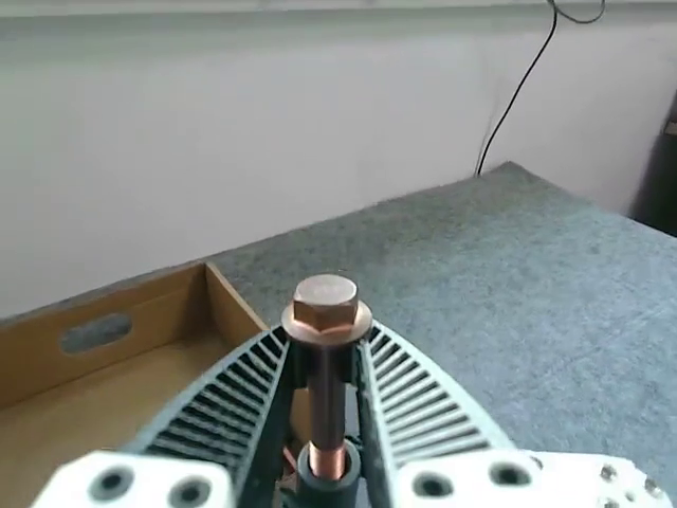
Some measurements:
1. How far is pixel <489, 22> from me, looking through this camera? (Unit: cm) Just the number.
57.8
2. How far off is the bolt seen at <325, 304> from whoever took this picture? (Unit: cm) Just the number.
9.7
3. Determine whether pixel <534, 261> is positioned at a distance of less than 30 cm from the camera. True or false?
False
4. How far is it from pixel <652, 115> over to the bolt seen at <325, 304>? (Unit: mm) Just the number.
1106
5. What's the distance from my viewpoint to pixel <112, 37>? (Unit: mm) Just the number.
353
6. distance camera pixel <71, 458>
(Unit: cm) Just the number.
30.7
